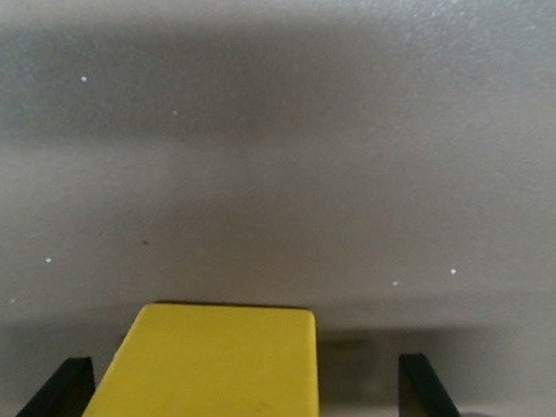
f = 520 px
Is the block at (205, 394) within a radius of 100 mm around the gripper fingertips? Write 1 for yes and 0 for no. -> 1
